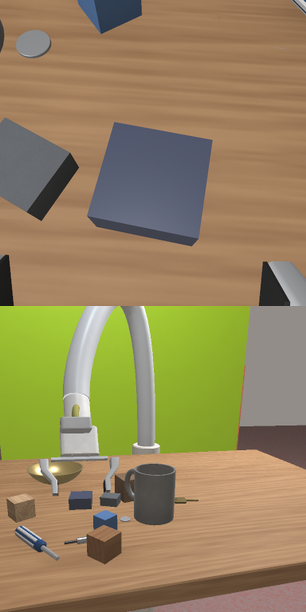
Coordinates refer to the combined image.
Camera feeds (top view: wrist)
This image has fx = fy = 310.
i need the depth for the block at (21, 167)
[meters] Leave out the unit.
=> 0.122
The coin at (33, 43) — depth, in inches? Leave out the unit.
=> 6.5
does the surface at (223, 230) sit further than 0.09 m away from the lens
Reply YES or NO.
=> YES.
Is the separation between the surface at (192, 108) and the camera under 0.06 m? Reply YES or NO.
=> NO.
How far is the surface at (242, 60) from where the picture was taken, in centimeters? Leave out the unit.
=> 16.5
